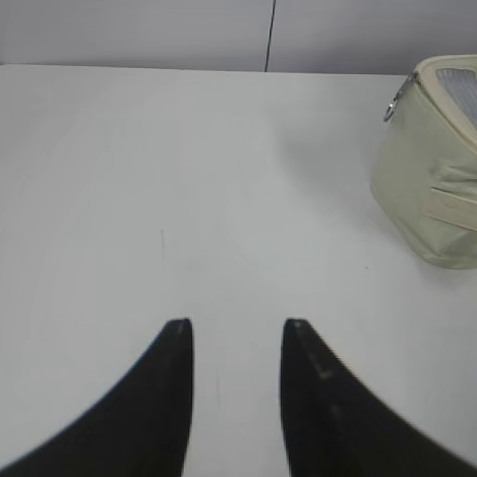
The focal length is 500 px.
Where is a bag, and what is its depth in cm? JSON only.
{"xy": [455, 183], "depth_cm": 41.3}
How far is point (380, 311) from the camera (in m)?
0.42
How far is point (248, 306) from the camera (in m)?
0.42
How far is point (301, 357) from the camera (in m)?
0.10
